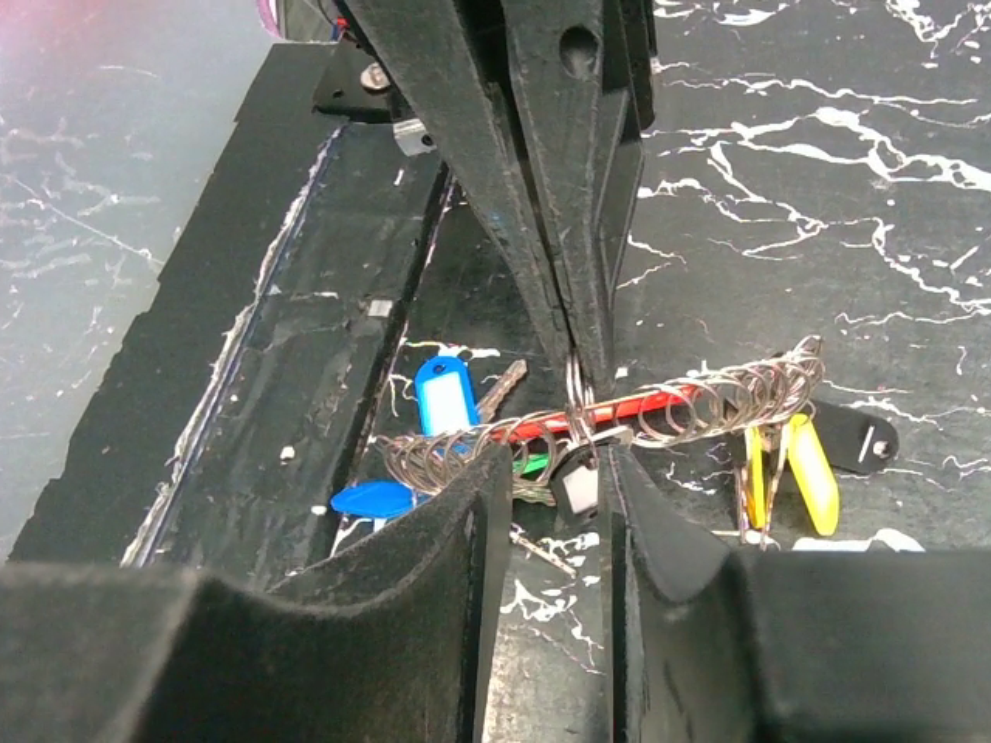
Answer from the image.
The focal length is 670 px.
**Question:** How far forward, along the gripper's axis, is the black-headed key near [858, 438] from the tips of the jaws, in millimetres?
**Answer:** 62

